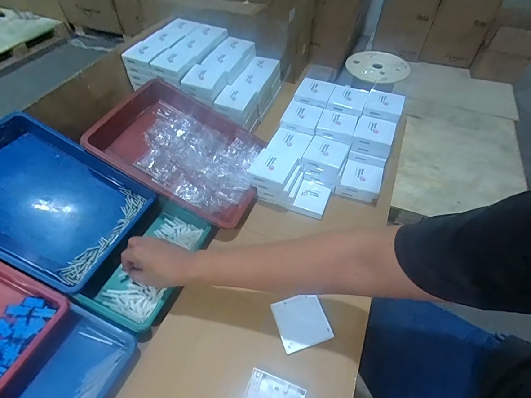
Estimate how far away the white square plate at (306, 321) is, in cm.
52.0
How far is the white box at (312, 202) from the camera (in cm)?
67.8
